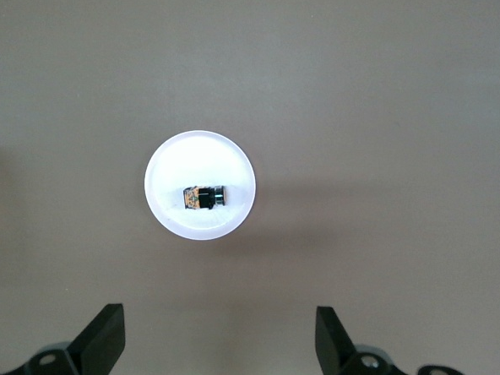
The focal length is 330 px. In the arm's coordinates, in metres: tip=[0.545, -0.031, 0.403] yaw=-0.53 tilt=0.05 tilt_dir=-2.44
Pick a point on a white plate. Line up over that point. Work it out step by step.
White plate: pixel (194, 158)
Spot straight below the gripper: (239, 192)
Gap right in the image: about -0.076 m
Gap up in the image: about 0.058 m
Image right, in the arm's axes = (cos(yaw), sin(yaw)) = (cos(-0.53), sin(-0.53)) = (0.863, -0.506)
Image up, in the arm's axes = (-sin(yaw), cos(yaw)) = (0.506, 0.863)
Move = gap right * image right + gap up * image up = -0.076 * (0.863, -0.506) + 0.058 * (0.506, 0.863) = (-0.036, 0.089) m
Target = tip + move = (0.545, -0.031) + (-0.036, 0.089) = (0.509, 0.058) m
Length of the move = sqrt((-0.036)^2 + 0.089^2) = 0.096 m
Already lined up (within 0.02 m)? 0.096 >= 0.02, so no
